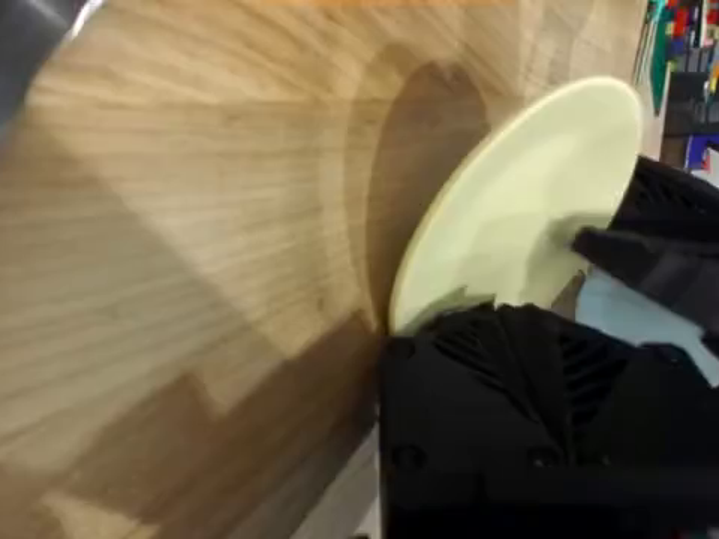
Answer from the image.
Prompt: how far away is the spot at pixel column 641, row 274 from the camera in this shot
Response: Looks like 19.6 cm.

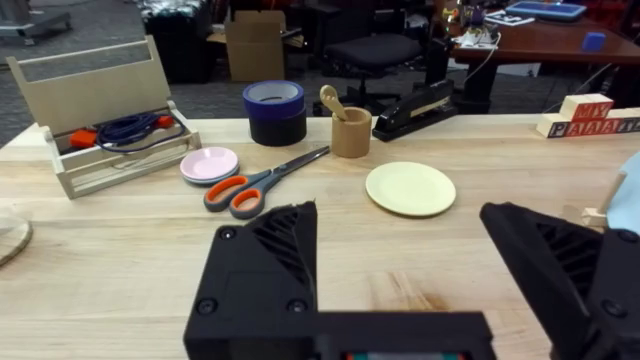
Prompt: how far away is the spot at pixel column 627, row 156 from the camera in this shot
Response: Looks like 54.2 cm.

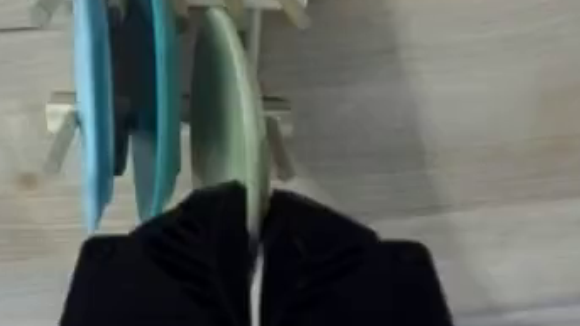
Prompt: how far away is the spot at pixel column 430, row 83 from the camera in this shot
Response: Looks like 34.3 cm.

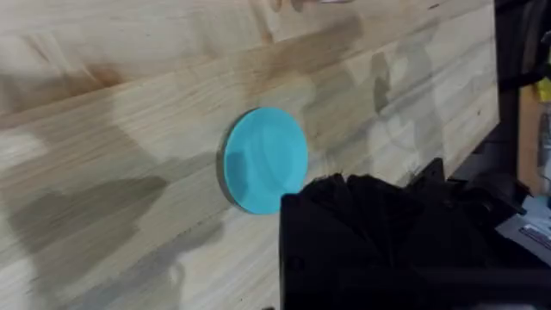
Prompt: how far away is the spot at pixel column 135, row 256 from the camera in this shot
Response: Looks like 25.9 cm.

